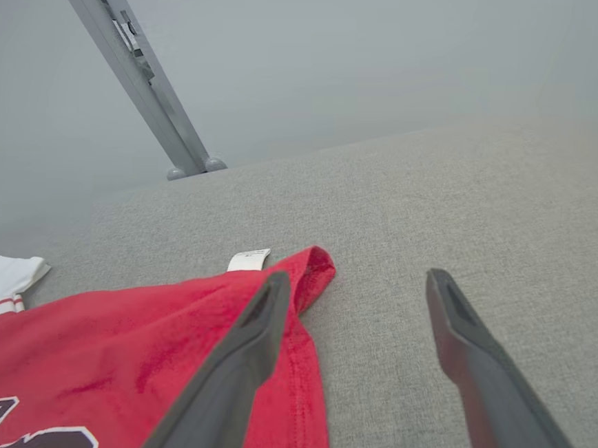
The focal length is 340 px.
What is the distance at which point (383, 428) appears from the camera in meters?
0.162

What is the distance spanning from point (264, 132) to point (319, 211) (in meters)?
0.421

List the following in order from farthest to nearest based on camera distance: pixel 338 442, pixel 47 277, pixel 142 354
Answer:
pixel 47 277 → pixel 142 354 → pixel 338 442

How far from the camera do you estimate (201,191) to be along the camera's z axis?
389 millimetres

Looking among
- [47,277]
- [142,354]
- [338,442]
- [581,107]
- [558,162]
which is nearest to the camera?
[338,442]

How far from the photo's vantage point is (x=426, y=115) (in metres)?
0.632

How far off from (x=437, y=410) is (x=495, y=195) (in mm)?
184

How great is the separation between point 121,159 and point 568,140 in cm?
74.0

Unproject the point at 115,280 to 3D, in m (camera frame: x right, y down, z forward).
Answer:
(-0.149, 0.047, 0.300)

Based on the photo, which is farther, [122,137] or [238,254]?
[122,137]

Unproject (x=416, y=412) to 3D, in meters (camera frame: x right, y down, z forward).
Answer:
(0.060, 0.099, 0.163)

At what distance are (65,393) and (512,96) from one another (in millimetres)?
734

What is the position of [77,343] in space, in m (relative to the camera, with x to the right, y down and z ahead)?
(-0.148, 0.081, 0.245)

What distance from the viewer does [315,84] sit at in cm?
61.2

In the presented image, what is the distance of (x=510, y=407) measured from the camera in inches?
2.19

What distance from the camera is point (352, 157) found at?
1.215ft

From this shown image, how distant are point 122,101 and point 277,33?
0.971ft

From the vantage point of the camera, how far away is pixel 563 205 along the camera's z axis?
0.239 m

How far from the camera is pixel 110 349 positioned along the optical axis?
227 millimetres

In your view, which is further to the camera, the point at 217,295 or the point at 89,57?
the point at 89,57

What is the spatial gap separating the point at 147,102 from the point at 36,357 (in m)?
0.514

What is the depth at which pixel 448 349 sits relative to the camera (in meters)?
0.078

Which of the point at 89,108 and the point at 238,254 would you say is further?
the point at 89,108
